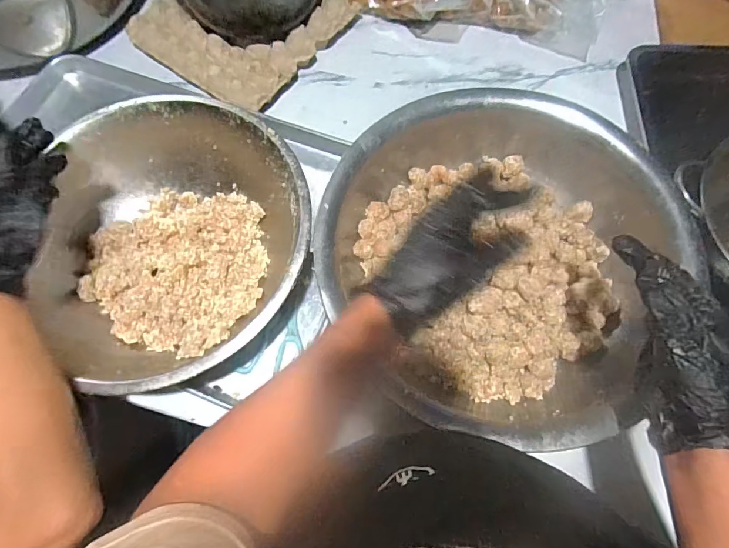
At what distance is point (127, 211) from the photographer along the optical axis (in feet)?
1.92

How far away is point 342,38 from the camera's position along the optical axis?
2.402 ft

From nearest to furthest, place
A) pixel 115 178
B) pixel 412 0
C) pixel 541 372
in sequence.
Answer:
pixel 541 372
pixel 115 178
pixel 412 0

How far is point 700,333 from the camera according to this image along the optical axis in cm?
30.2

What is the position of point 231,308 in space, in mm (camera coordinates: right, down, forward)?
(-163, 43, 514)

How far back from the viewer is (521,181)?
0.58 m

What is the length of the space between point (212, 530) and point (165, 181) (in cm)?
49.9

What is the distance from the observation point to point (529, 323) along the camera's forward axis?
494mm

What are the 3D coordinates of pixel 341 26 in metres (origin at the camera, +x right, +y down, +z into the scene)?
(-0.038, -0.412, 0.702)

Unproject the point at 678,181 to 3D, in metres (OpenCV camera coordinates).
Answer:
(0.381, -0.112, 0.507)

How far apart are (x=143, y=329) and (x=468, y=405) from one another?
0.40 meters

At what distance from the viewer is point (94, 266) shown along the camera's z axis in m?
0.55

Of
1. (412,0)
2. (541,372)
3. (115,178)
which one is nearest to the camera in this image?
(541,372)

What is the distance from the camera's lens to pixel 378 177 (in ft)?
1.91

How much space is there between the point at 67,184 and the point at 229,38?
0.34m

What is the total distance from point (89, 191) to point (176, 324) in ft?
0.74

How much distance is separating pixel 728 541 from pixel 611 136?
407mm

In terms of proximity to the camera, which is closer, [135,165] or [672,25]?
[135,165]

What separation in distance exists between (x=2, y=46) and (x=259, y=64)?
14.72 inches

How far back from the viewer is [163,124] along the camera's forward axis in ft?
1.77

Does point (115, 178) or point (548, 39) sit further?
point (548, 39)

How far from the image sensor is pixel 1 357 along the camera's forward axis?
1.151ft

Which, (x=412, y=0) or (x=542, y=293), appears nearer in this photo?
(x=542, y=293)
